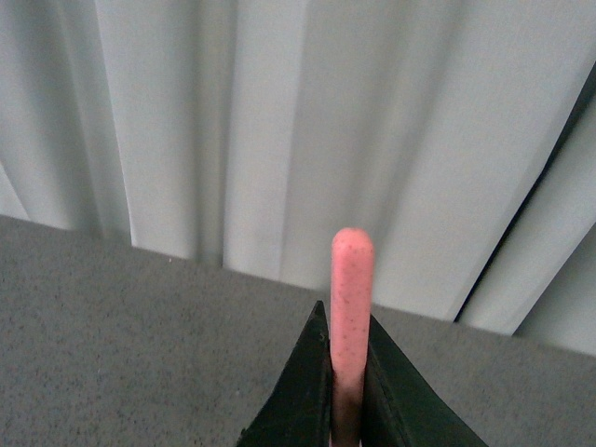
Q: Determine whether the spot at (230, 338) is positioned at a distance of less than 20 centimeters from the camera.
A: no
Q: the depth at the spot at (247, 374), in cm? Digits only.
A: 36.2
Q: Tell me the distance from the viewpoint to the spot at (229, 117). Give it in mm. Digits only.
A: 381
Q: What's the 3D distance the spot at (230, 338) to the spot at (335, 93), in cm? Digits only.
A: 26.7
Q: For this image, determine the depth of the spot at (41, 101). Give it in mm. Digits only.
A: 404
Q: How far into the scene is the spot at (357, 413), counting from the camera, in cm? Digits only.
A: 7.5
